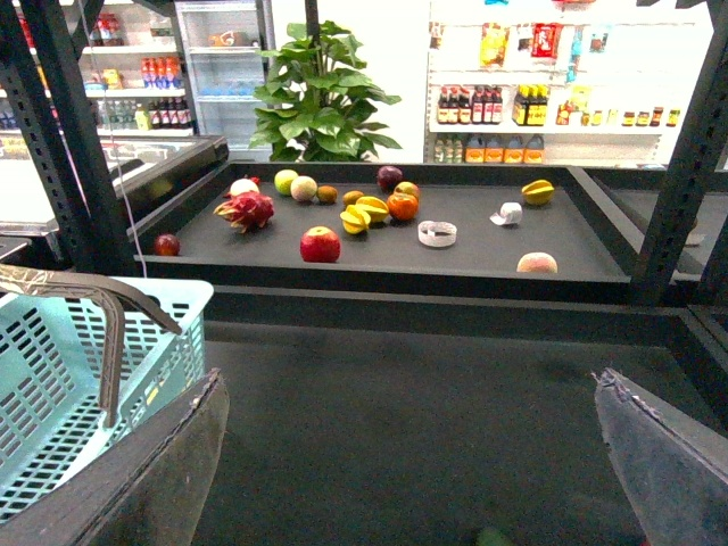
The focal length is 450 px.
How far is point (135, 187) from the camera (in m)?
1.16
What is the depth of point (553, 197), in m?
1.39
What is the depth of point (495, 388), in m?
0.72
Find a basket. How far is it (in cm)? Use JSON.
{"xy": [54, 431], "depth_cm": 66.3}
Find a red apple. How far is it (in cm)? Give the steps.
Position in the image: (320, 241)
Endpoints: (300, 244), (339, 244)
Size in pixels = 339 − 300 = 39 px
True size ≈ 8.9 cm
Distance from the camera = focal length × true size ÷ size in pixels = 450 × 8.9 ÷ 39 = 102.7 cm
